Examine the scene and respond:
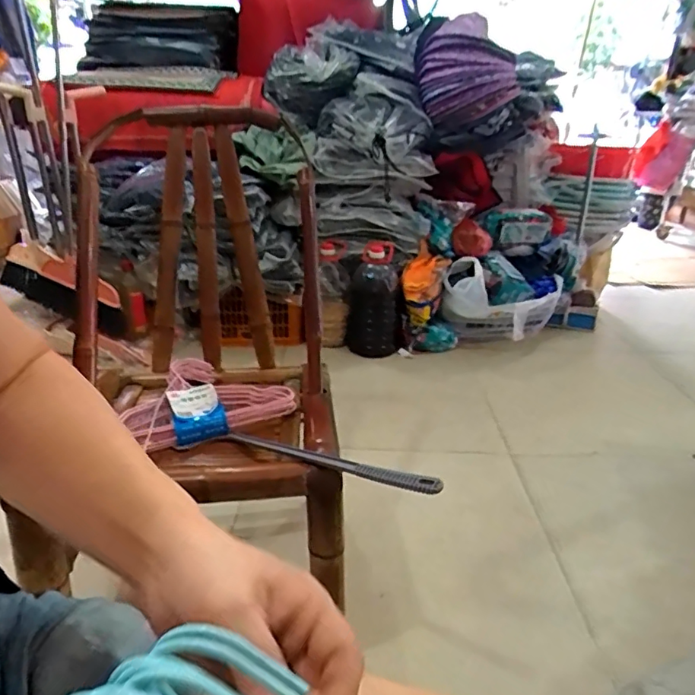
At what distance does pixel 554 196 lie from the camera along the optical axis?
6.381 ft

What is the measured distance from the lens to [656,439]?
1340 millimetres

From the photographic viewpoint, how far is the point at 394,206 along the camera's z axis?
1.733m

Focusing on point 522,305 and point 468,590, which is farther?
point 522,305

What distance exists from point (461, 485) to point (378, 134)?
1101 millimetres

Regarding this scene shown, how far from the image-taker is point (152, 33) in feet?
6.679

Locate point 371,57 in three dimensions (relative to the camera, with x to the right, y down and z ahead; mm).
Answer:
(84, -1018, 1806)

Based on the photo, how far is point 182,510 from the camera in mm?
283

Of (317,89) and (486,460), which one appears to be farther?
(317,89)

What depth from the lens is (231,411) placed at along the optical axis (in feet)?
2.519

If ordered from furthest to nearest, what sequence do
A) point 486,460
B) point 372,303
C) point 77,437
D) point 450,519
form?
point 372,303
point 486,460
point 450,519
point 77,437

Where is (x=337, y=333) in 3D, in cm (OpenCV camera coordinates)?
(-3.2, -4.7, 173.7)

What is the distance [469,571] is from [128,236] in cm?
139.1

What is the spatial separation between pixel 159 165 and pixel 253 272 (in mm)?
1045

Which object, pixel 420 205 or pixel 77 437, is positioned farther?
pixel 420 205

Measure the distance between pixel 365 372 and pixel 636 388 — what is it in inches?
32.50

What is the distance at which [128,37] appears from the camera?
2059 mm

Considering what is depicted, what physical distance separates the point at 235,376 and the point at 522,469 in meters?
0.687

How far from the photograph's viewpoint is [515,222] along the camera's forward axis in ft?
5.788

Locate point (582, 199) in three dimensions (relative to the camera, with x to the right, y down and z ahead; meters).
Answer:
(0.842, -0.531, 1.848)

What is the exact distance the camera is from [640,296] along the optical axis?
2444 mm

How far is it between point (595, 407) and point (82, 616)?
143.3cm

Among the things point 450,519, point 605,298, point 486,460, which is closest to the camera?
point 450,519
